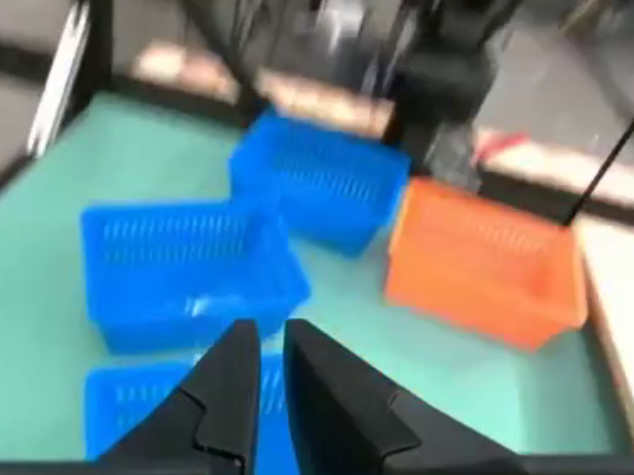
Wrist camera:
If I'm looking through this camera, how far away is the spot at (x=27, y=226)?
443 mm.
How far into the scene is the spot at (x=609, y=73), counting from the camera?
3808 mm.
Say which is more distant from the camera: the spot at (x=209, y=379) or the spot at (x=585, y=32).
The spot at (x=585, y=32).
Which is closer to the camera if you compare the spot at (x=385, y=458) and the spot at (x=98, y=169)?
The spot at (x=385, y=458).
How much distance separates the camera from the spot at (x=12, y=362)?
343 mm.
